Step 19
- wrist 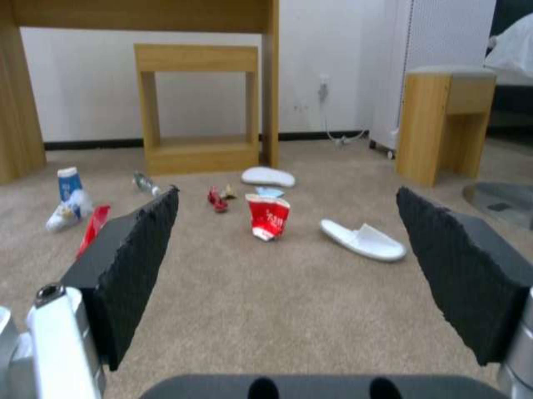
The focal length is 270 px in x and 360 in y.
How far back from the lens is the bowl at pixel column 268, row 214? About 0.871 metres.
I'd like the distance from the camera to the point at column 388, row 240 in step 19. About 0.810 metres.
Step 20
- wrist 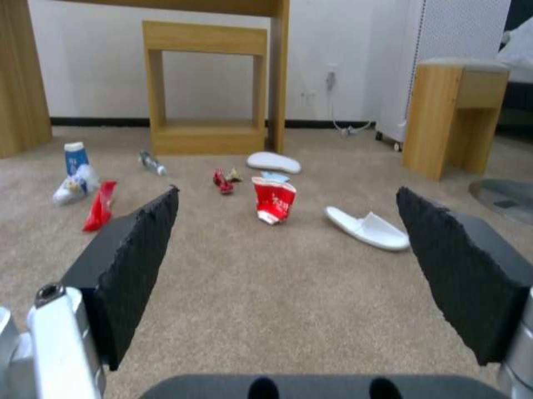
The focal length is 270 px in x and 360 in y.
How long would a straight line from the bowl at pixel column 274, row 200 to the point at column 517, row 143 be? About 2.321 metres.
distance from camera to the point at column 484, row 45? About 1.576 metres.
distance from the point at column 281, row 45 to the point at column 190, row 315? About 1.135 metres.
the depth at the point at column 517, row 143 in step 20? About 2.076 metres.
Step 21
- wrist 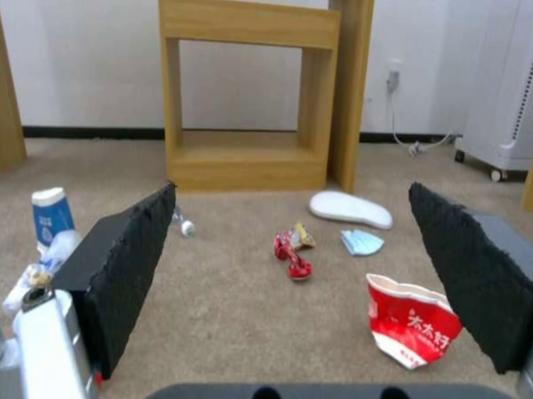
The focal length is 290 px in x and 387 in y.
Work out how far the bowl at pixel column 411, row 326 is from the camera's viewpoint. About 0.507 metres.
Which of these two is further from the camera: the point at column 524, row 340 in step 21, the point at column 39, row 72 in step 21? The point at column 39, row 72 in step 21.
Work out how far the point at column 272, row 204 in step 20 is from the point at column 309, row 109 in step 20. About 1.394 metres.
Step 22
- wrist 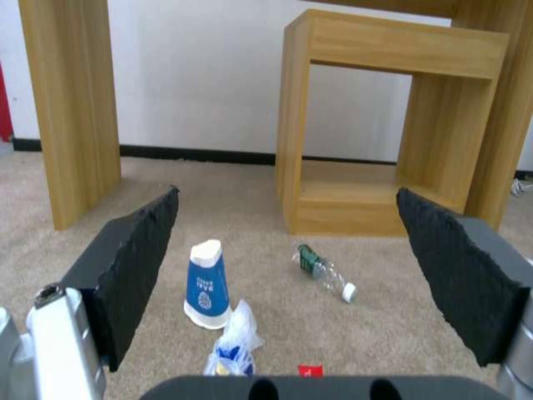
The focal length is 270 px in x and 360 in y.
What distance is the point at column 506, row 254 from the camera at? About 0.079 metres.
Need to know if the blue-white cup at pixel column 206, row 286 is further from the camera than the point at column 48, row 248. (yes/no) No.
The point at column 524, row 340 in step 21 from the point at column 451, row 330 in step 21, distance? About 0.472 metres.
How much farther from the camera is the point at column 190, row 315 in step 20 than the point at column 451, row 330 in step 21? 0.093 metres.
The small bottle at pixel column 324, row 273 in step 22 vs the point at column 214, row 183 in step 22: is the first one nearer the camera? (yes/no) Yes.
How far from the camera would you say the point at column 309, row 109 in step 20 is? About 2.116 metres.
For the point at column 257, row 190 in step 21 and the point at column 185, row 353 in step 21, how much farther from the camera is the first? About 0.569 metres.
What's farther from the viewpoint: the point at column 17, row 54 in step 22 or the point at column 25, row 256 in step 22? The point at column 17, row 54 in step 22.
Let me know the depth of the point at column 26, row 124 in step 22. About 1.270 metres.
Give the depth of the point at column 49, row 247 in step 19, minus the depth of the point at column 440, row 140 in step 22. -0.139 metres.
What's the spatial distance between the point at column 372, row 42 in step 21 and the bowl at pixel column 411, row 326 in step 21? About 1.467 metres.
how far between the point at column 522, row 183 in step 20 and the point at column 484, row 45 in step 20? About 0.695 metres.
